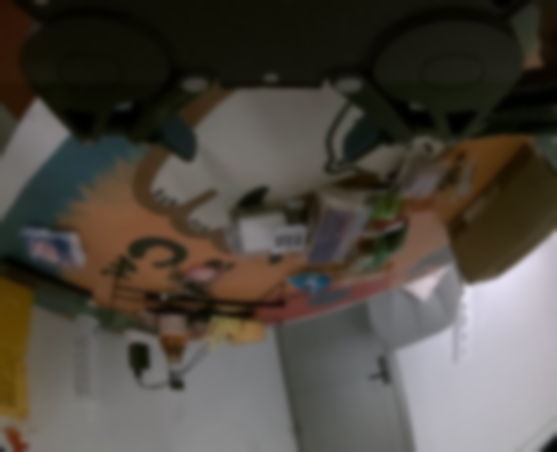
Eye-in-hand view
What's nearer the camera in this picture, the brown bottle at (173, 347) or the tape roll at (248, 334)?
the brown bottle
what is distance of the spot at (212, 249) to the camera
27.3 centimeters
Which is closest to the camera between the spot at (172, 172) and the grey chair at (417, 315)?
the spot at (172, 172)
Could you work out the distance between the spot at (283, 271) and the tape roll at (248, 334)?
22.3 centimeters
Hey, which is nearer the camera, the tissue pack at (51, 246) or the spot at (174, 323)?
the tissue pack at (51, 246)
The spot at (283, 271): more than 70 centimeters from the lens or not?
no
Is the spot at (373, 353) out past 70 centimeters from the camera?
yes
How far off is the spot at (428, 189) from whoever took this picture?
20.6 centimeters
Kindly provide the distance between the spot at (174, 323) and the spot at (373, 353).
178.3 centimeters
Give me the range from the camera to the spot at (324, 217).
21.9 centimeters
